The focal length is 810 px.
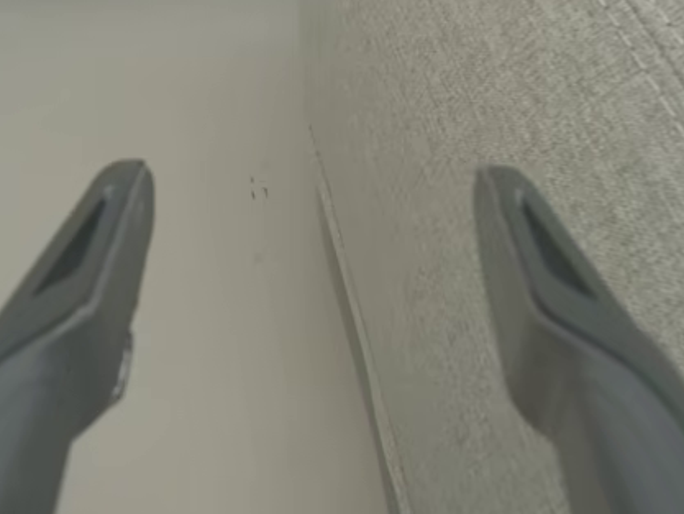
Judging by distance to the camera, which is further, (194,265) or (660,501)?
(194,265)

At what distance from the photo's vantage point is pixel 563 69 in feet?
0.600

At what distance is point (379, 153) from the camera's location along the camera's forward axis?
0.262 metres

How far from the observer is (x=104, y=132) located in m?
0.592

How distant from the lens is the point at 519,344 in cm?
8.9

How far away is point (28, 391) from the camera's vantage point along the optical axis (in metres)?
0.074

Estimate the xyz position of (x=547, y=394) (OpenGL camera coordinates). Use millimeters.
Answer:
(21, -14, -85)

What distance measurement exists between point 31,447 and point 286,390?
418 mm

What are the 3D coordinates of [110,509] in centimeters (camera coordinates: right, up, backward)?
(-12.7, -13.8, -44.3)

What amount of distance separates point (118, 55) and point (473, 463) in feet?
1.720

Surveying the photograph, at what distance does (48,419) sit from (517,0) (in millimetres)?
162

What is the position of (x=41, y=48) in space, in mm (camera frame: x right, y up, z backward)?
(-249, 174, -637)

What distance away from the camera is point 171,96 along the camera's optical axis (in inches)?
24.17

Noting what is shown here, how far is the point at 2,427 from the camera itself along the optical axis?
71mm

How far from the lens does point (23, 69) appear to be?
623mm

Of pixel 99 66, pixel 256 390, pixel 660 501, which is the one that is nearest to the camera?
pixel 660 501

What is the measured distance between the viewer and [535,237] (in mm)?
93

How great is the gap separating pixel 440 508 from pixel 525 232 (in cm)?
16.7

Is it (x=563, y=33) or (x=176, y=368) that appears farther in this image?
(x=176, y=368)

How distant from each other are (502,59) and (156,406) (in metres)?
0.344

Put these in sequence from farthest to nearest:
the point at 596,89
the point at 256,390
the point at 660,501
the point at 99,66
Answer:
the point at 99,66 → the point at 256,390 → the point at 596,89 → the point at 660,501

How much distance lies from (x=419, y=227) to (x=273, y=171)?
0.356 meters

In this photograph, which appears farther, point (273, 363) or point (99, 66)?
point (99, 66)
